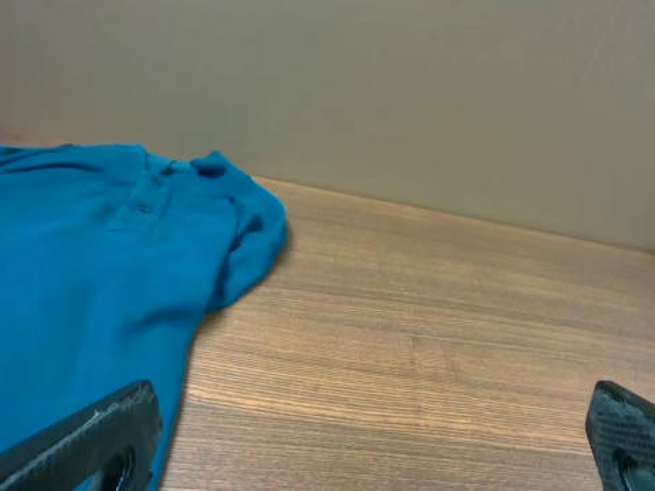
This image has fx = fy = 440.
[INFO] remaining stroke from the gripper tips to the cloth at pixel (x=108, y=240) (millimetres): 246
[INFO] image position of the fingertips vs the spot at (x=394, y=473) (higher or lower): higher
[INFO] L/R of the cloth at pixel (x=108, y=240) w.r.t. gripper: left
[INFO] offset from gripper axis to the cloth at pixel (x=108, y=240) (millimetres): left: 215 and down: 78
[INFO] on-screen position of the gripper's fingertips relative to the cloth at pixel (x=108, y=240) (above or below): below
